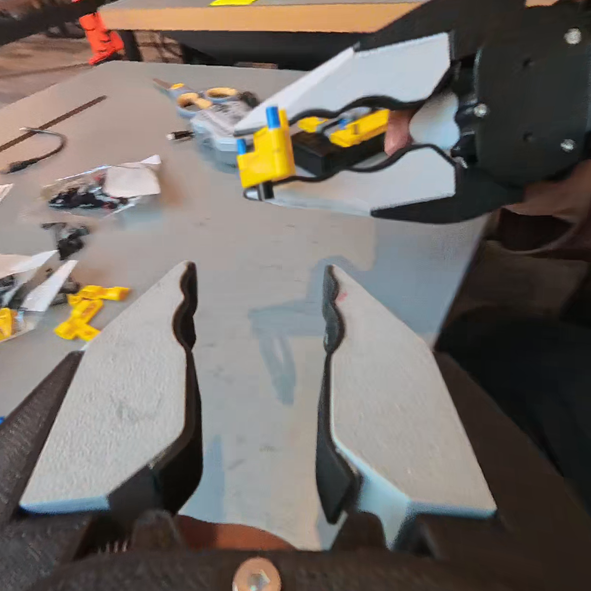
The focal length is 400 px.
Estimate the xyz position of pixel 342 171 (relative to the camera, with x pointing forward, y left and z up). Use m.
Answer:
(0.198, -0.021, 0.059)

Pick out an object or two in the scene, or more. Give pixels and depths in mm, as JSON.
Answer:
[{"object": "grey worktop", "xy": [249, 241], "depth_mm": 324}]

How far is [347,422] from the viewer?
76mm

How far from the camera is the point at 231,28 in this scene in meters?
0.619

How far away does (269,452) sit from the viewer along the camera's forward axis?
199 millimetres

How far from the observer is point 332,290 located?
0.119m

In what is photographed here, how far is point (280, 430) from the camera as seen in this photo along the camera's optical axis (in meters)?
0.207

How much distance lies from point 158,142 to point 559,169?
1.385ft

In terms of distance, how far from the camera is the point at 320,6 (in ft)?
1.767

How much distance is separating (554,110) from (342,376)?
176mm

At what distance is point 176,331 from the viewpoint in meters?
0.097

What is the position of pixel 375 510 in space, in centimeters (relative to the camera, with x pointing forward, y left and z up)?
(6.7, -1.3, -3.6)

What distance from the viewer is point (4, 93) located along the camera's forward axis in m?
2.939
